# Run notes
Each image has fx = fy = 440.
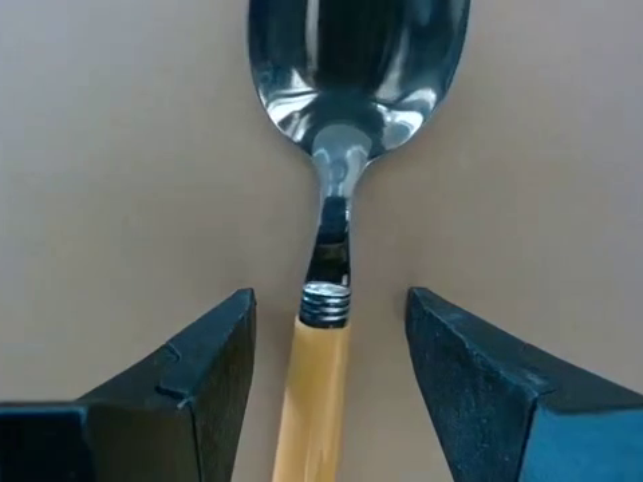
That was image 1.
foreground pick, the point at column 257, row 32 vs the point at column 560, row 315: the point at column 257, row 32
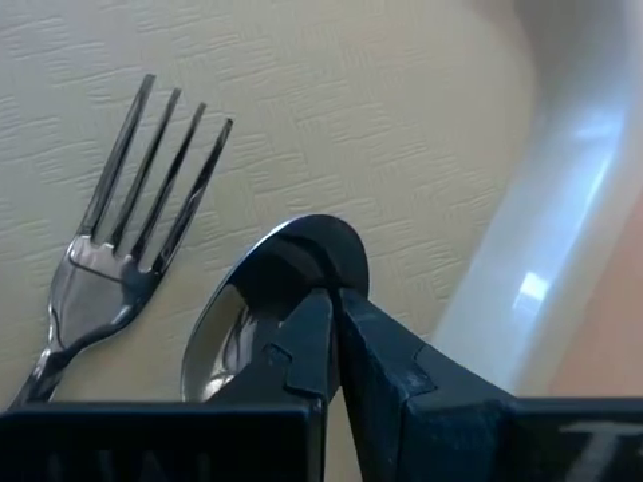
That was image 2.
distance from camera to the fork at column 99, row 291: 4.6 in
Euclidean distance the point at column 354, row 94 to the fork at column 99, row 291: 3.6 in
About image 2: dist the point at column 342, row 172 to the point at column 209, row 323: 2.3 in
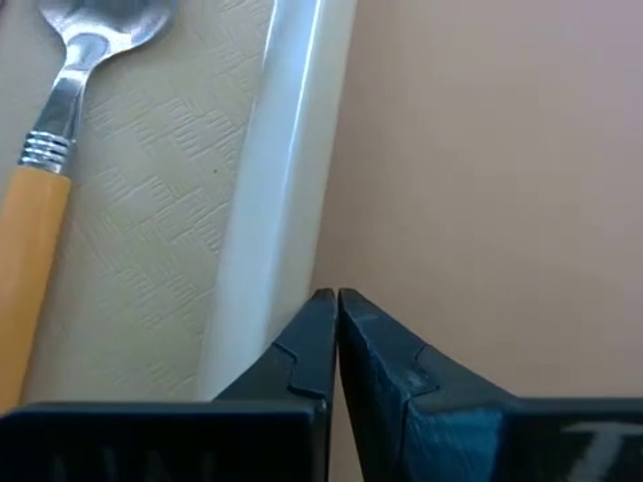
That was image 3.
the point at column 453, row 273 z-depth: 5.5 in
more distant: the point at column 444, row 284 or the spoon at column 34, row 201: the point at column 444, row 284
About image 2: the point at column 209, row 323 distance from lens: 4.6 in
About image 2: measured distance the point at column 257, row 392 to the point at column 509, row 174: 4.4 in
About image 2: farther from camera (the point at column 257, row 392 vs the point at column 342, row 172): the point at column 342, row 172
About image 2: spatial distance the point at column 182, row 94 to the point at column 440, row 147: 3.1 in
